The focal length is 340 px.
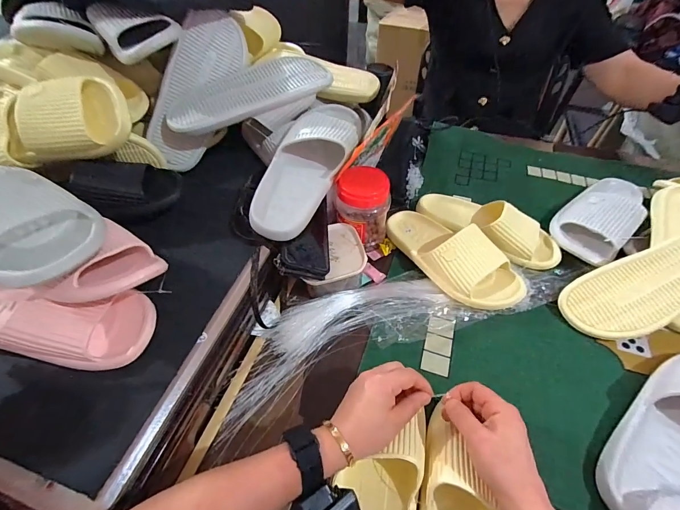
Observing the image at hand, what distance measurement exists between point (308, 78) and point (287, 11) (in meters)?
0.792

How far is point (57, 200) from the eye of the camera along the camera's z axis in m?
0.358

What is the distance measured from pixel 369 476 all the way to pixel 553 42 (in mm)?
1095

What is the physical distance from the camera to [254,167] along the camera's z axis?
63.7 centimetres

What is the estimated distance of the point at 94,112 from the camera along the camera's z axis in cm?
45.2

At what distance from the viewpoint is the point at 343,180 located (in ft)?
1.765

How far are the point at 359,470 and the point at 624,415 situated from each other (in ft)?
1.126

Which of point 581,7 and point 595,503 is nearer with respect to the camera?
point 595,503

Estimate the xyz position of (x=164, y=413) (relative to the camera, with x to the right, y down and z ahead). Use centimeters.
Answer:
(-18.7, 16.8, 35.6)

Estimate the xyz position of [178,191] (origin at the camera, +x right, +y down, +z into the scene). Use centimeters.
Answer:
(-25.5, -10.0, 53.1)

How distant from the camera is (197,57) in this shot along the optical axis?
56.8 cm

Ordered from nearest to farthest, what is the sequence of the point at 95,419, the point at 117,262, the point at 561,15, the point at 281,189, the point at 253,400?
the point at 95,419 → the point at 117,262 → the point at 253,400 → the point at 281,189 → the point at 561,15

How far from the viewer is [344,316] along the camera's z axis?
525 millimetres

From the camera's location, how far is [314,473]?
0.310 metres

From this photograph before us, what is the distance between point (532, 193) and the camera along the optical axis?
0.728m

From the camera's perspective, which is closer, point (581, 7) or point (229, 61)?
point (229, 61)

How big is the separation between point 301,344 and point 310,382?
0.056 metres

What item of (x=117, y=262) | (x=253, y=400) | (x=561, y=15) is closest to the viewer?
(x=117, y=262)

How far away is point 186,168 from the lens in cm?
58.8

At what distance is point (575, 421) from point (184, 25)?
82.0 cm

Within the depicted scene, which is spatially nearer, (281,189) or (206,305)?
(206,305)

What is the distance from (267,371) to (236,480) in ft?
0.613

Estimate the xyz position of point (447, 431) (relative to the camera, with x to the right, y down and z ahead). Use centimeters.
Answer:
(12.3, 20.2, 38.4)
